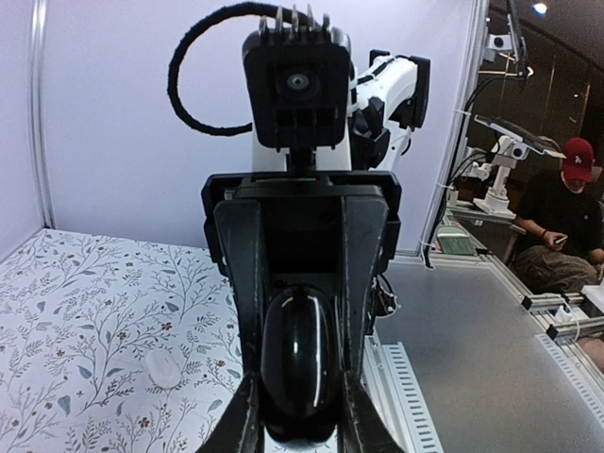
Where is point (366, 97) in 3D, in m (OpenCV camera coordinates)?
(0.068, -0.126, 0.305)

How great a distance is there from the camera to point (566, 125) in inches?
130.62

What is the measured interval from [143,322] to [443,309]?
56.6 cm

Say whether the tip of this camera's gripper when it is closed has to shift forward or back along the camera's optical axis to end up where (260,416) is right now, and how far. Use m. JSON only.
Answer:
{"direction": "back", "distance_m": 0.026}

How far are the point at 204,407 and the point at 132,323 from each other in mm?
198

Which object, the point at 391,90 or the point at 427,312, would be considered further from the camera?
the point at 427,312

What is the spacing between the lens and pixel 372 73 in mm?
379

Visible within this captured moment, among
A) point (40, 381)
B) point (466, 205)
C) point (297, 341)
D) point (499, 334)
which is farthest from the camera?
point (466, 205)

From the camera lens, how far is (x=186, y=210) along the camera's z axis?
728 mm

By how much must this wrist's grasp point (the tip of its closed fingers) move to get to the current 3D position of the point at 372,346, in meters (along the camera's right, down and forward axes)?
(0.118, 0.151, 0.395)

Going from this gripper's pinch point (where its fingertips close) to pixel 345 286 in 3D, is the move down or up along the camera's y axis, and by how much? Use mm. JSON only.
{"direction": "up", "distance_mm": 28}

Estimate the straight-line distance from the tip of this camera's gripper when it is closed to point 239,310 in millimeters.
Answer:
36

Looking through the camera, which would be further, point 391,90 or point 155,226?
point 155,226

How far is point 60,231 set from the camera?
2.176 ft

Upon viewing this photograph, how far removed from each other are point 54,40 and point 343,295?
0.87 m

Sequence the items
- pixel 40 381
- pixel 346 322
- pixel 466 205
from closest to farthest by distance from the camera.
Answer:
pixel 346 322, pixel 40 381, pixel 466 205

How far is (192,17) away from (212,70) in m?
0.13

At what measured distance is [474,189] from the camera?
1.22 m

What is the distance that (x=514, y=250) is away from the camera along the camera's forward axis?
1.47 m

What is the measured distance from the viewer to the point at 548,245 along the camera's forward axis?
1.23 metres

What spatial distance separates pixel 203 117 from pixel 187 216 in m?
0.24

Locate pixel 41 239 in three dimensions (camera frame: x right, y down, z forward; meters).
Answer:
(-0.634, 0.042, 0.616)

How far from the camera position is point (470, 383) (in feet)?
1.38

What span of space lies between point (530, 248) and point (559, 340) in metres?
1.01

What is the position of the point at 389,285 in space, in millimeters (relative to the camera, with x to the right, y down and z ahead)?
(190, 133, 653)

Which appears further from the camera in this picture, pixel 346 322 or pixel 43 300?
pixel 43 300

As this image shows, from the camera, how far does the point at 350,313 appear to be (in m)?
0.11
